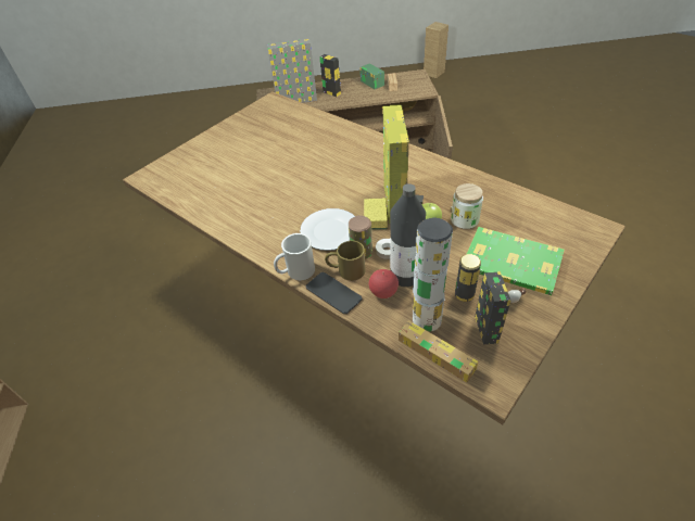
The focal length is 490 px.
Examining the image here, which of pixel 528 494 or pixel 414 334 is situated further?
pixel 528 494

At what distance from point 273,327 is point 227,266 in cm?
52.3

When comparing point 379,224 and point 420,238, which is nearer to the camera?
point 420,238

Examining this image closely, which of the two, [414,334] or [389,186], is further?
[389,186]

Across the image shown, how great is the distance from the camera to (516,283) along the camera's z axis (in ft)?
4.368

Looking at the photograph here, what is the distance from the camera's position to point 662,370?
2151mm

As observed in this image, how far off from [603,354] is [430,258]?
1590 mm

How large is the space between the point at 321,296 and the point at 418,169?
644mm

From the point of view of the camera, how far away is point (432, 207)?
4.811ft

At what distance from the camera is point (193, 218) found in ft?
5.280

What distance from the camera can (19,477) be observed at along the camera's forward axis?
2.004 meters

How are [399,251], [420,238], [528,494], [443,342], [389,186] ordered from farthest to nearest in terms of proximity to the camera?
[528,494]
[389,186]
[399,251]
[443,342]
[420,238]

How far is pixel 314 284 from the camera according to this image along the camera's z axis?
4.496 ft

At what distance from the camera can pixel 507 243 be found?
142.0cm

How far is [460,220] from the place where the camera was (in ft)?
4.840

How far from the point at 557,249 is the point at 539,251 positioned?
0.175 feet

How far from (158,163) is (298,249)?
2.574ft

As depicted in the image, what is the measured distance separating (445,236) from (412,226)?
0.606ft

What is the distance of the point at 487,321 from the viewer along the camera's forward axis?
3.811ft

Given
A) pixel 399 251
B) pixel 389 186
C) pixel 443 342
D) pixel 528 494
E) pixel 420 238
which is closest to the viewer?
pixel 420 238

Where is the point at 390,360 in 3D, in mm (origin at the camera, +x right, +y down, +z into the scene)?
(198, 464, 2269)

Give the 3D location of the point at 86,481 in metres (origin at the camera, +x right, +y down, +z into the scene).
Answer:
(-1.050, 0.889, 1.975)

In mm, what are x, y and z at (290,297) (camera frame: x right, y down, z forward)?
(-298, 196, 2564)
